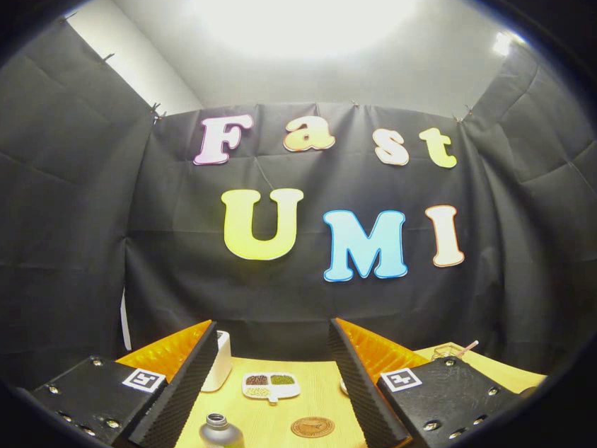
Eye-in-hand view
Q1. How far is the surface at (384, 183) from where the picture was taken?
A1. ~932 mm

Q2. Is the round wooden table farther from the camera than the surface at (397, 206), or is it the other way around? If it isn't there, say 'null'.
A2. null

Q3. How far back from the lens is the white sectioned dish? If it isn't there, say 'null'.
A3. ~477 mm

